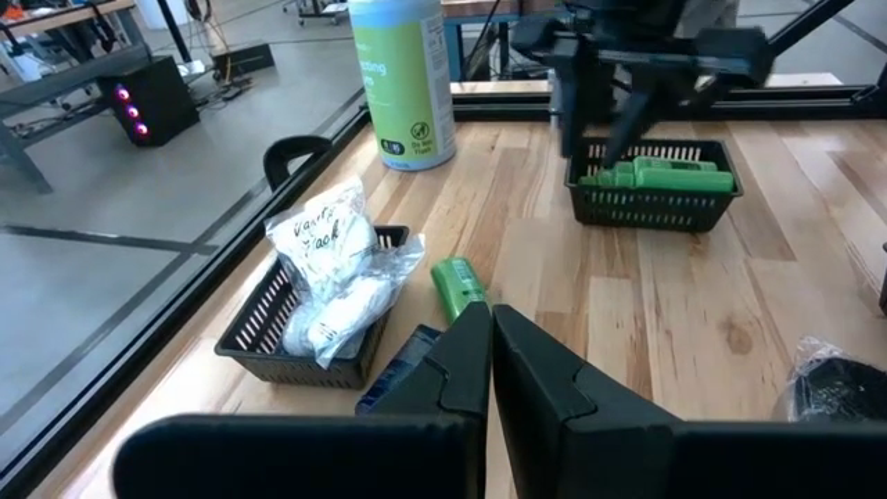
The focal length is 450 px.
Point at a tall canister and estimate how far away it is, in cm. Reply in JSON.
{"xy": [398, 25], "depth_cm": 50.0}
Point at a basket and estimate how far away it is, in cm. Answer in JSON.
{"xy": [247, 344], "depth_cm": 35.2}
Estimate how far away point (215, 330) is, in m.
0.42
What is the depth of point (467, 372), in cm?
7.0
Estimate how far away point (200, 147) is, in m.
3.22
